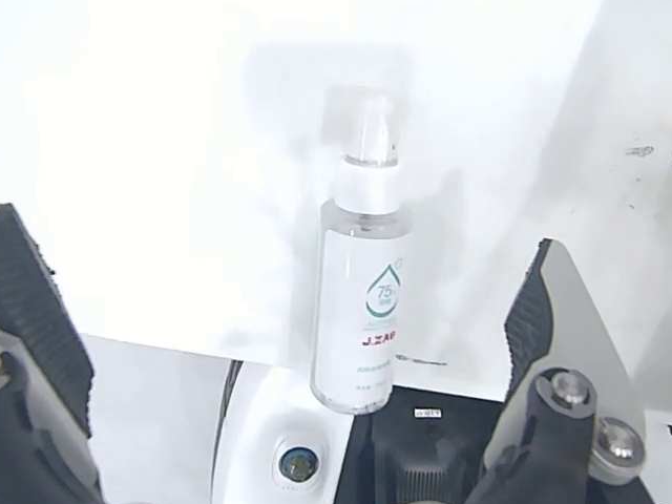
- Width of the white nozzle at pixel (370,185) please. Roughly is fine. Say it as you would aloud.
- two centimetres
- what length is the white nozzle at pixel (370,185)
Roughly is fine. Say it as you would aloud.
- four centimetres
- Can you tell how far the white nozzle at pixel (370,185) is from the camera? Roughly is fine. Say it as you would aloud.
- twenty centimetres
